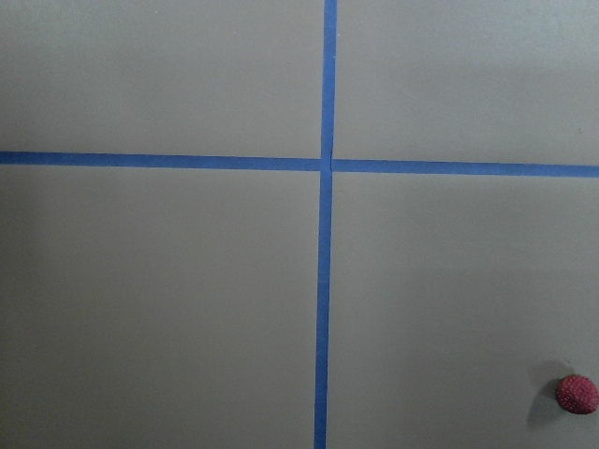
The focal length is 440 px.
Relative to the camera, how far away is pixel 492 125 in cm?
34.7

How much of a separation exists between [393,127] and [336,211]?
80mm

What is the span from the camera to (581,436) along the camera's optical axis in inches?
14.33

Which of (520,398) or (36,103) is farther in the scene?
(520,398)

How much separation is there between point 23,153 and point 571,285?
449 mm

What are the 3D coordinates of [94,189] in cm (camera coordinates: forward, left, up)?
(33.9, 16.0, 2.9)

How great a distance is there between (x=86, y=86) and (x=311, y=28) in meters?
0.179

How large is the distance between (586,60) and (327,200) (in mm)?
236

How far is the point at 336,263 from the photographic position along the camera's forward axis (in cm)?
34.9

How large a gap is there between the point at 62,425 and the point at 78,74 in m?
0.278

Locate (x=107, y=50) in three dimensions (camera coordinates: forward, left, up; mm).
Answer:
(334, 148, 136)

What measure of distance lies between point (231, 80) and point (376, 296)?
0.673ft

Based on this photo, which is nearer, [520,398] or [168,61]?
[168,61]

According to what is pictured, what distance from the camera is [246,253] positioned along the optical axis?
346 mm

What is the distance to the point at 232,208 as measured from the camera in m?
0.344

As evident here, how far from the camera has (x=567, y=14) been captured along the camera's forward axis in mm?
344

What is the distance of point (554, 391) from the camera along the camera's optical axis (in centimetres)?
36.1

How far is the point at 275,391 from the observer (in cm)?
35.3

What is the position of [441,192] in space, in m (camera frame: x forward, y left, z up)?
(0.348, -0.113, 0.028)

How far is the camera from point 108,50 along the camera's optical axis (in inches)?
13.16
